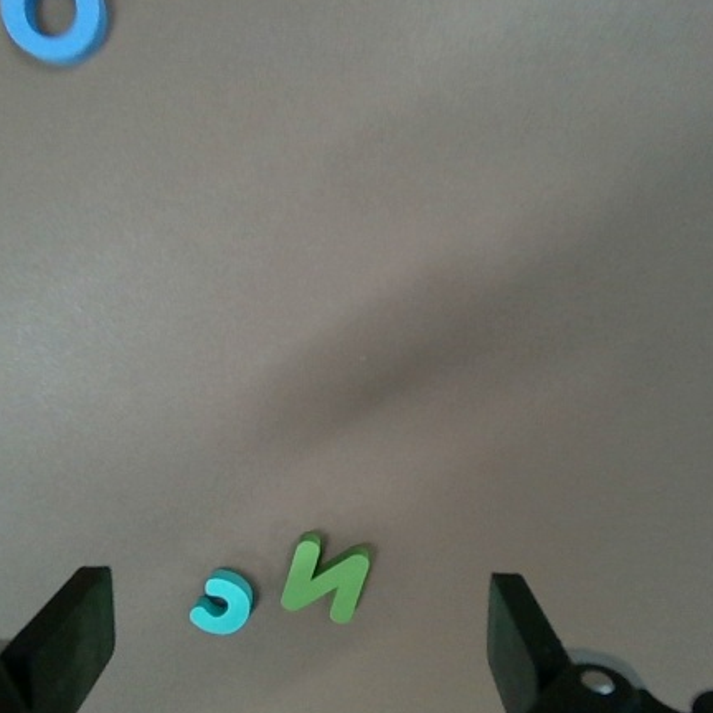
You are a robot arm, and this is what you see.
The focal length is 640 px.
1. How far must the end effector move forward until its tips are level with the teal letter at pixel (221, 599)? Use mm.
Close to 96 millimetres.
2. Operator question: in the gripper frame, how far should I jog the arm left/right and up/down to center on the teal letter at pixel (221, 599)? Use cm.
Shift 4.0 centimetres left and 4.5 centimetres down.
